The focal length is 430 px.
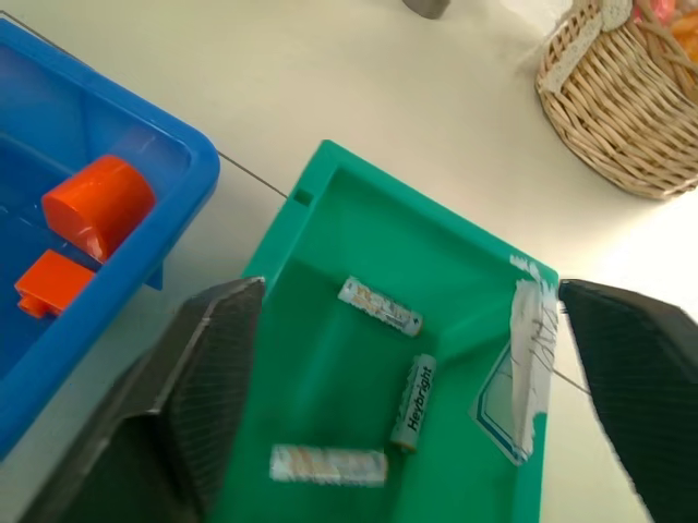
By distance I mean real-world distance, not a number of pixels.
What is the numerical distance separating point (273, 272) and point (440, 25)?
409 mm

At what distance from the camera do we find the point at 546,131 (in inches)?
16.58

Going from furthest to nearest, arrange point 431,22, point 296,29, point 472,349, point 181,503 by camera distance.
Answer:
point 431,22 > point 296,29 > point 472,349 > point 181,503

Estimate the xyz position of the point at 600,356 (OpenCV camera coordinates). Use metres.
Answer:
(0.051, 0.019, 0.084)

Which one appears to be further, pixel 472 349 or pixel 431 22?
pixel 431 22

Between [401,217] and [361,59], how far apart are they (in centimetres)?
23.5

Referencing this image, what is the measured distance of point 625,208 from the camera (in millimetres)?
417

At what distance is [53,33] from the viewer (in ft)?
0.838

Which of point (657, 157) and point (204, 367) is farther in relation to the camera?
point (657, 157)

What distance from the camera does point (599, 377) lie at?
85 millimetres

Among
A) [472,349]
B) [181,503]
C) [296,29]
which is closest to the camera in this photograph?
[181,503]

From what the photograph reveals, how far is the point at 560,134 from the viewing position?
0.420 metres

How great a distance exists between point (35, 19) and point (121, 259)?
0.219 meters

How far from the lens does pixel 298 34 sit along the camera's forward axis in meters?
0.353

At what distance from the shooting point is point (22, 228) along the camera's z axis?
18.8 centimetres

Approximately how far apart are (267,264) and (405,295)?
0.374 feet

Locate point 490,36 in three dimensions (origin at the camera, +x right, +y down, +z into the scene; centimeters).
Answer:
(16.3, -24.9, 47.2)

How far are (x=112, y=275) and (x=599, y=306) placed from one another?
13.1 centimetres

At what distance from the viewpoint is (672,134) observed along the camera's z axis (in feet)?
1.167

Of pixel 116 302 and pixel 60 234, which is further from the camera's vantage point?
pixel 60 234

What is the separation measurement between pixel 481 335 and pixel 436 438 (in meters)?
0.056

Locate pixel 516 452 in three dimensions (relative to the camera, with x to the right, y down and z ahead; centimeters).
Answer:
(6.1, 6.8, 15.1)

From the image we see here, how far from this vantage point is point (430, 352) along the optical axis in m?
0.247
